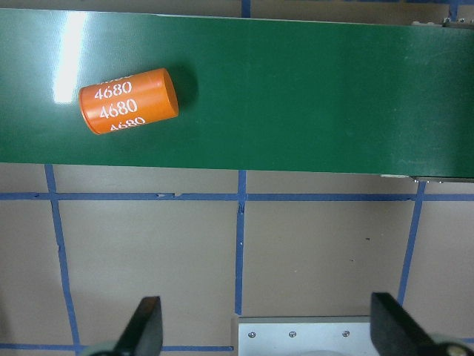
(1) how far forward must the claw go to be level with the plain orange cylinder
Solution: 162 mm.
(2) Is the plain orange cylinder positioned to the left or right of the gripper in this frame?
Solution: Left.
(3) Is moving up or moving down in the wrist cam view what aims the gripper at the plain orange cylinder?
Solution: Up.
